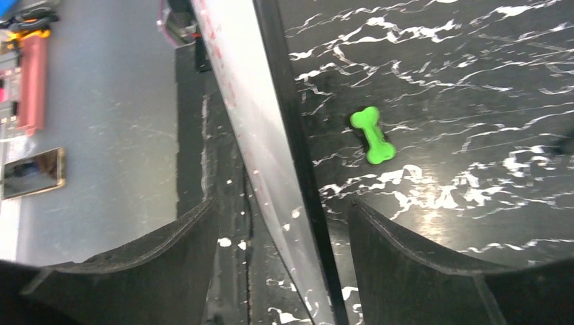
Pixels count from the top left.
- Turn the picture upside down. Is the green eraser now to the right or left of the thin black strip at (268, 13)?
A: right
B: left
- B
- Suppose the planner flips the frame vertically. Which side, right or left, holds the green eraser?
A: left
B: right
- B
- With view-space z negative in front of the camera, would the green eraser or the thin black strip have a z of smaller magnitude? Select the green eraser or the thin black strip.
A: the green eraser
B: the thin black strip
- B
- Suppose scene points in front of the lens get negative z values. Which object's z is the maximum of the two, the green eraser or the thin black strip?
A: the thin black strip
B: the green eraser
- A
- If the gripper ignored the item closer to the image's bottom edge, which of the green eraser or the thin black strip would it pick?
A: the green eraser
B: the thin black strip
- B
